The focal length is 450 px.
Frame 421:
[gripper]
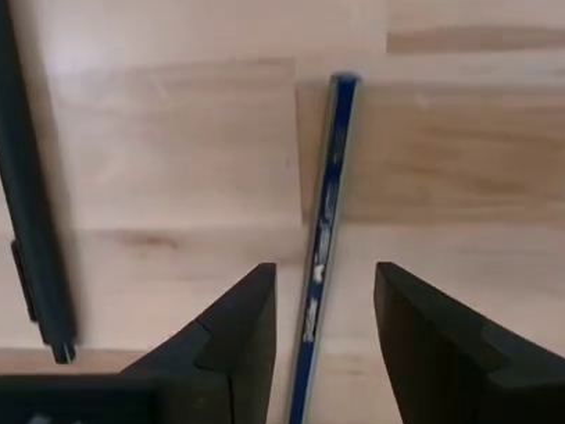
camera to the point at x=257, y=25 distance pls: Somewhere near 10.3 cm.
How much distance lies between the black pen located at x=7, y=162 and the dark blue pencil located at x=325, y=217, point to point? Best guess: 8.5 cm.
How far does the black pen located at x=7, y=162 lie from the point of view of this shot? Somewhere near 11.8 cm.
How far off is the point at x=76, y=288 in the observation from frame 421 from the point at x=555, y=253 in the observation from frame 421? I'd say 13.9 cm.
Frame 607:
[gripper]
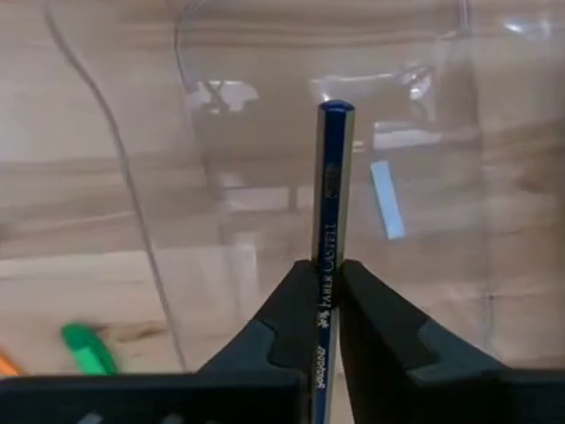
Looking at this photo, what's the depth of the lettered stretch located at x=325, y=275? The depth is 9.9 cm.
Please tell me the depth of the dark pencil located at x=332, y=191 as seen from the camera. Roughly 9.9 cm.
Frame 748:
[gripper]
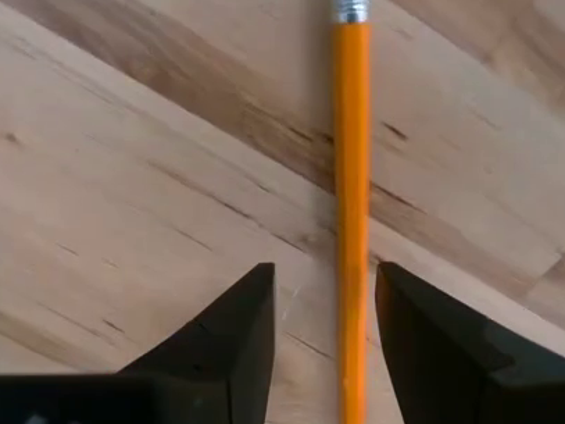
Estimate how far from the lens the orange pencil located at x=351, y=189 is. The orange pencil located at x=351, y=189 sits about 10.9 cm away.
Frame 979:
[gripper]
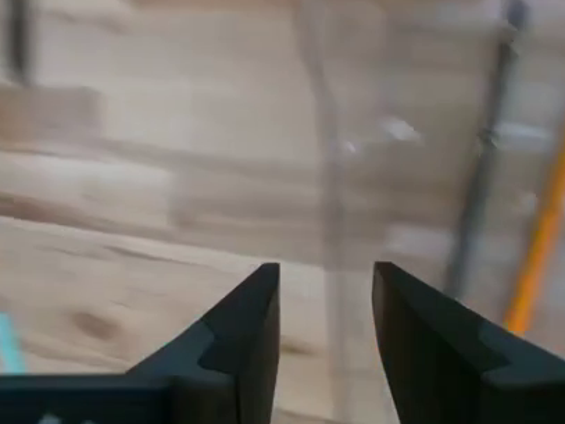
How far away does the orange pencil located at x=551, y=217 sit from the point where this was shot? 20.3 cm or so.
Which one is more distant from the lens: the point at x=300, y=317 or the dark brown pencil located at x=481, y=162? That would be the point at x=300, y=317.
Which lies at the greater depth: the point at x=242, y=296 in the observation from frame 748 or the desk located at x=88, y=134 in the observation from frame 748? The desk located at x=88, y=134 in the observation from frame 748.
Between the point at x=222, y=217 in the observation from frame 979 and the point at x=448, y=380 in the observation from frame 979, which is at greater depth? The point at x=222, y=217 in the observation from frame 979 is more distant.
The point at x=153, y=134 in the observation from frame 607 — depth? Somewhere near 23.4 cm.
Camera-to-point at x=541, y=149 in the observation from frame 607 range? Depth: 24.2 cm.
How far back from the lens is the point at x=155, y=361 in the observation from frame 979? Around 6.2 cm.
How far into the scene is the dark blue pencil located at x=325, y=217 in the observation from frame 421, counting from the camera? 12.1 cm from the camera.
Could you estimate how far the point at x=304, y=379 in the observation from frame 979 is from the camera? Its depth is about 25.9 cm.
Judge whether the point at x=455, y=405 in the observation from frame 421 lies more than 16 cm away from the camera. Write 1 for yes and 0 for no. 0
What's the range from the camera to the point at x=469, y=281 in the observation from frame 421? 12.6 cm.
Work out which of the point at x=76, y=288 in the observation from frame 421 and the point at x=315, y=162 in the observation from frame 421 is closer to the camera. The point at x=315, y=162 in the observation from frame 421 is in front.
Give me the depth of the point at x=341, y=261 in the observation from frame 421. About 12.7 cm.
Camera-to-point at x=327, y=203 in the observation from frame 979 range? Close to 23.5 cm.
